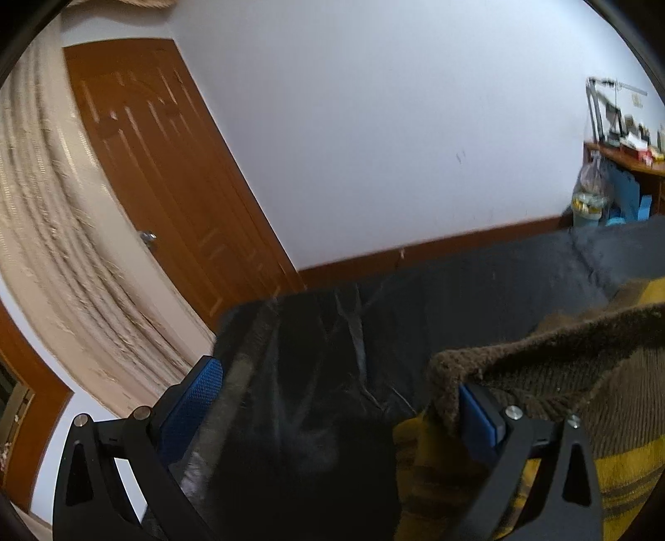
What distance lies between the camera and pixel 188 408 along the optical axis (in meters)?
0.077

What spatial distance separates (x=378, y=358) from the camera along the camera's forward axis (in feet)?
0.860

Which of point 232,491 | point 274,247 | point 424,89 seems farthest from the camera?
point 274,247

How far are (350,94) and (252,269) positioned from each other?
107.7 cm

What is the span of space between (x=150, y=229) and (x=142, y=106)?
647 millimetres

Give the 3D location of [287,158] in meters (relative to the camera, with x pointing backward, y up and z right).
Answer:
(-1.305, 0.706, -0.230)

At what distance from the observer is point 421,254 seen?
1530 millimetres

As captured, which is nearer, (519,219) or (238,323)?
(238,323)

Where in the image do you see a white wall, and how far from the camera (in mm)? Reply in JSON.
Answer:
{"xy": [395, 125], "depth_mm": 1094}

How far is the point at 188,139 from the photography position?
1.028m

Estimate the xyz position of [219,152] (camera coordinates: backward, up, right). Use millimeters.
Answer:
(-1229, 756, -617)

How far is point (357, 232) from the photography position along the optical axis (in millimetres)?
1517

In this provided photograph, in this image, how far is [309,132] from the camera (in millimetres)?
1194

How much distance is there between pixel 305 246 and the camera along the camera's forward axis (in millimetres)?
1644

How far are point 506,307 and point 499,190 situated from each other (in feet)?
4.361

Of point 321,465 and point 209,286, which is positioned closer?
point 321,465

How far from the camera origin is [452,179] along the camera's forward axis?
1196 millimetres

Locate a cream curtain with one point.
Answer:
(50, 250)

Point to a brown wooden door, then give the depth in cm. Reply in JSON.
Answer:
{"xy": [166, 167], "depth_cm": 90.9}

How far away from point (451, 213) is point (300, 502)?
4.877 ft
